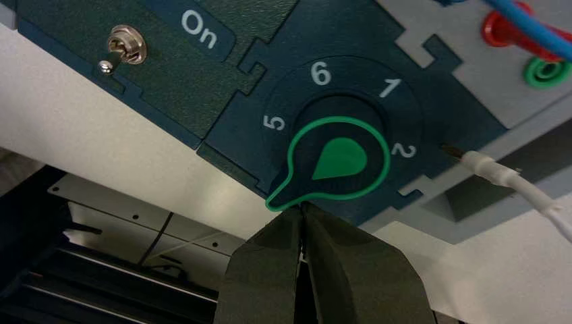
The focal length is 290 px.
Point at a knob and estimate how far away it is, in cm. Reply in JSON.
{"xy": [125, 42], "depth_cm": 12.1}
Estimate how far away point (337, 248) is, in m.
0.087
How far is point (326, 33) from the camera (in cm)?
11.0
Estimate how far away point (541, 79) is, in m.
0.105
